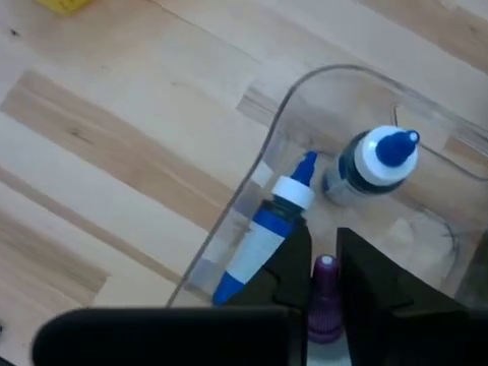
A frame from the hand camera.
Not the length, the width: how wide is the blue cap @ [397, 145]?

0.5 in.

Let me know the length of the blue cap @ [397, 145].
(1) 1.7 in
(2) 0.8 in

2

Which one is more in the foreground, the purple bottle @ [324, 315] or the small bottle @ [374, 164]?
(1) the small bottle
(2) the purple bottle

2

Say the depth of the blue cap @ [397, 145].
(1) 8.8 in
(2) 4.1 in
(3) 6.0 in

3

